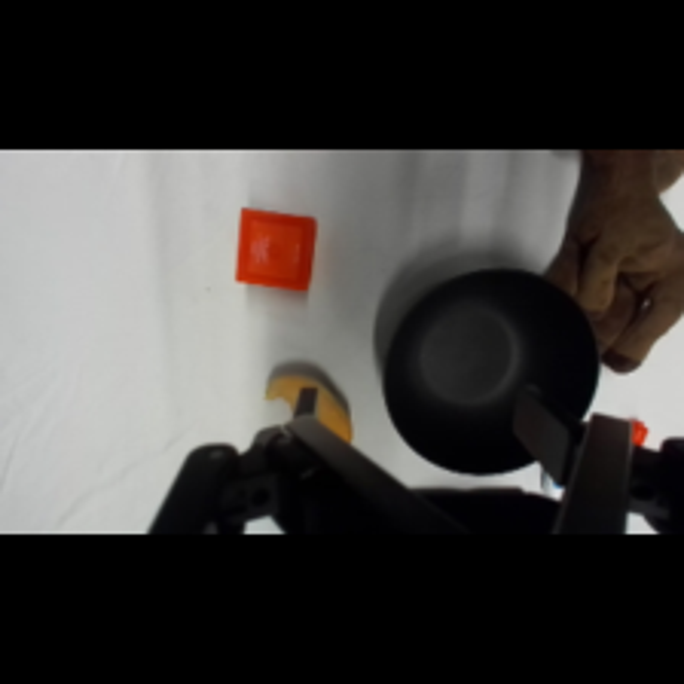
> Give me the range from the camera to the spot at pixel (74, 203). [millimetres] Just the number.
316
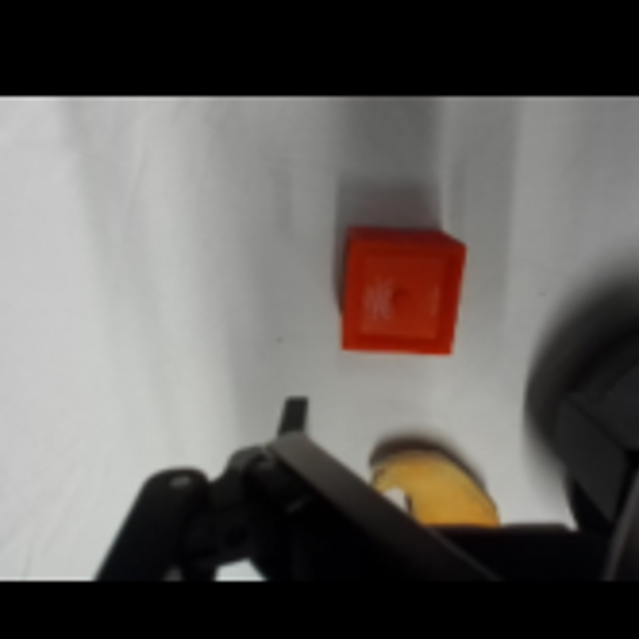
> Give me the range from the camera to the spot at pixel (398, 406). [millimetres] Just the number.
294
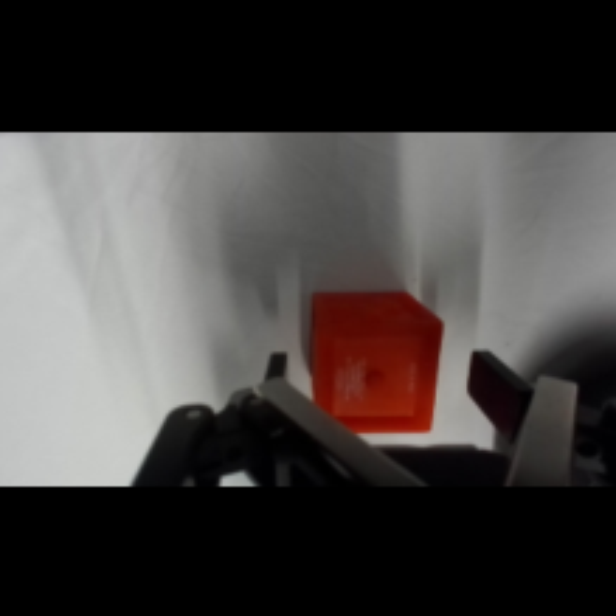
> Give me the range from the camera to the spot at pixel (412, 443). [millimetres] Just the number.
219
